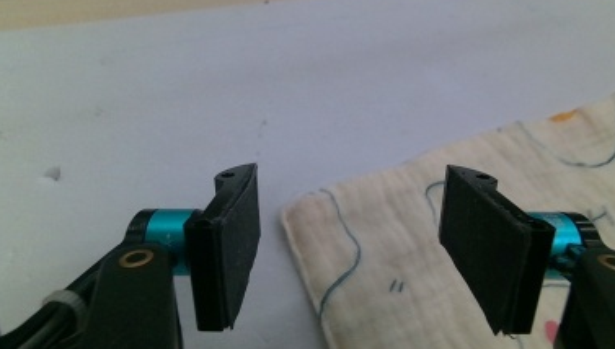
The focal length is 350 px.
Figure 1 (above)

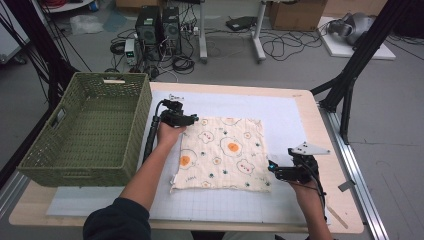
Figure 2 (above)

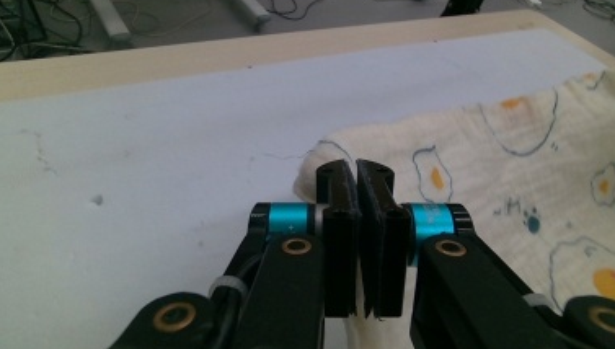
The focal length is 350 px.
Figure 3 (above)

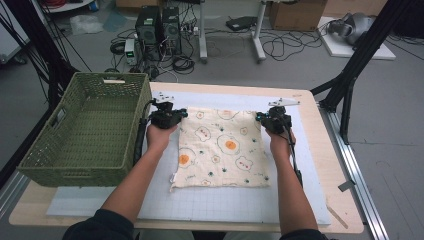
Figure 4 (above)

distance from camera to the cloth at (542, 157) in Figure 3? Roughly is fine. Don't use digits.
Two hundred eleven millimetres
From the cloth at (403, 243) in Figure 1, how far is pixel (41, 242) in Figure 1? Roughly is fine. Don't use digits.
One hundred twenty-seven millimetres
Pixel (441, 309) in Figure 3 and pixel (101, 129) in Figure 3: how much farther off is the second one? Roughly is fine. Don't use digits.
One hundred fifty millimetres
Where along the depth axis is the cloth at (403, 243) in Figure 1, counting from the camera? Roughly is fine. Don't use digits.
One hundred thirty-five millimetres
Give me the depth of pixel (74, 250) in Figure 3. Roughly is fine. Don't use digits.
One hundred sixty-three millimetres
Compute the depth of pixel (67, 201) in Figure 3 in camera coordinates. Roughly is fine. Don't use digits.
One hundred seventy-eight millimetres
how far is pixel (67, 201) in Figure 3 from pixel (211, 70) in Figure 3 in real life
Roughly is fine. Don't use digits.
One hundred forty-three millimetres
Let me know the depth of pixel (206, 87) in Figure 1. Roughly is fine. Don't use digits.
One hundred sixty-eight millimetres
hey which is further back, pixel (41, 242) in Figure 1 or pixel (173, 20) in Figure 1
Pixel (173, 20) in Figure 1
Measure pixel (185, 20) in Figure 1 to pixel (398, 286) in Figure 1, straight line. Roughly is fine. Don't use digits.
One hundred seventy-three millimetres
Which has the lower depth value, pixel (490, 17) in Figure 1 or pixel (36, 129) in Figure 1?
Pixel (36, 129) in Figure 1
